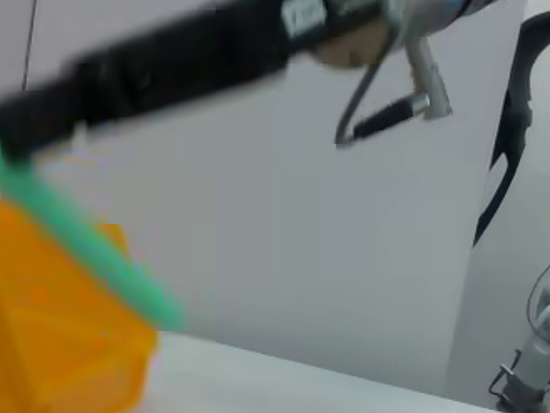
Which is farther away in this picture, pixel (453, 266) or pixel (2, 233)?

Pixel (453, 266) is deeper.

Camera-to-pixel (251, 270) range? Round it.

I'd say 88cm.

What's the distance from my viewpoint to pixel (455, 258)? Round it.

Approximately 86cm.

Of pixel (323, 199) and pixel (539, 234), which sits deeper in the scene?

I'd go with pixel (539, 234).

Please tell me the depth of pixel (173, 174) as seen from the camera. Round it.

87cm from the camera.

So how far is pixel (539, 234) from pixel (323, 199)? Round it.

~169cm

